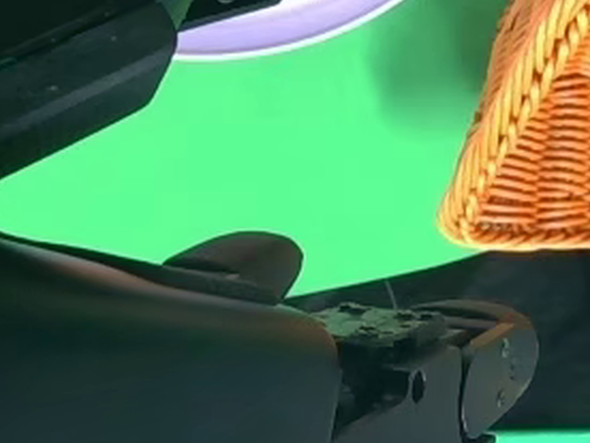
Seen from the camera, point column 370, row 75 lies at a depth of 0.401m.
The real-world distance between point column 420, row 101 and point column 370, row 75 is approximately 0.037m.
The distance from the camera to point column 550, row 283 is 0.878m.
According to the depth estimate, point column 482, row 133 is 0.322m from the camera.
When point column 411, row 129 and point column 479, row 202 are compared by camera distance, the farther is point column 411, row 129.
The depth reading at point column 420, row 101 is 0.424m.
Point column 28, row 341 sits 0.064m from the camera.
